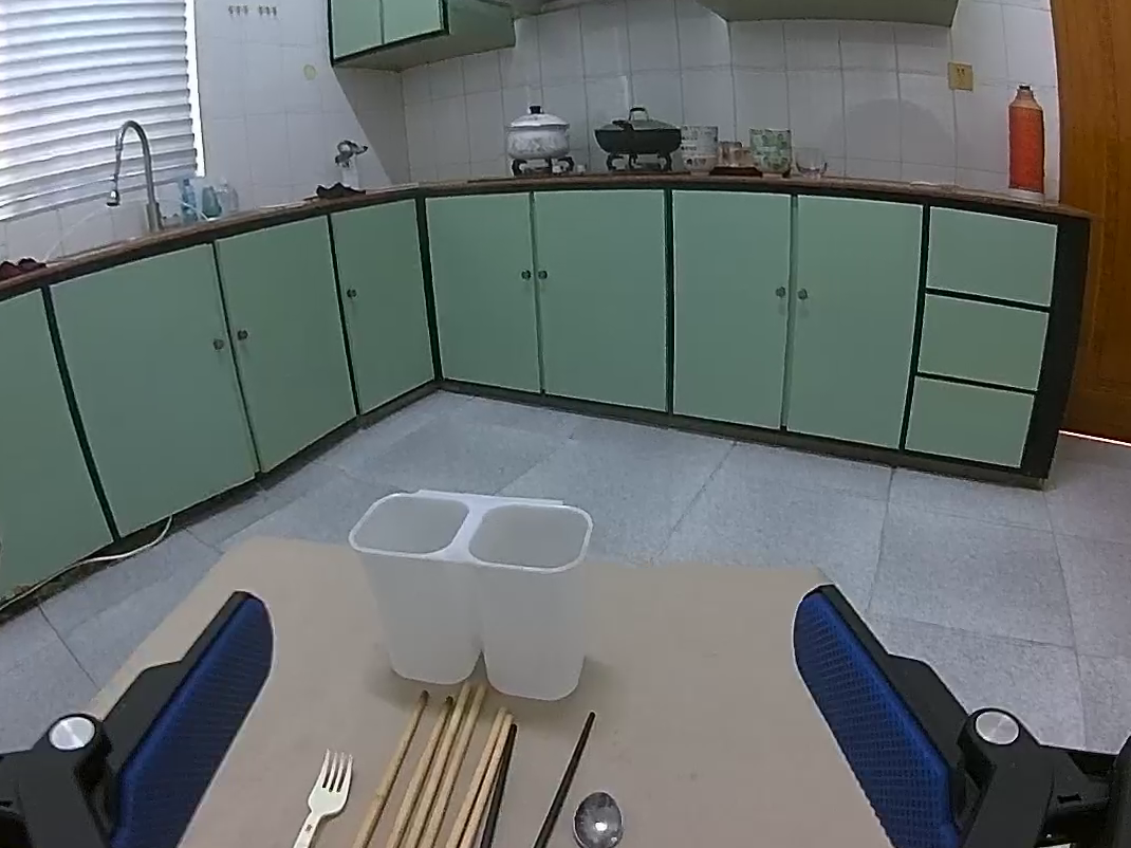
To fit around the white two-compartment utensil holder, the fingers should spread 139 millimetres.
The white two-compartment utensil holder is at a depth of 384 millimetres.
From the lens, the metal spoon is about 321 millimetres away.
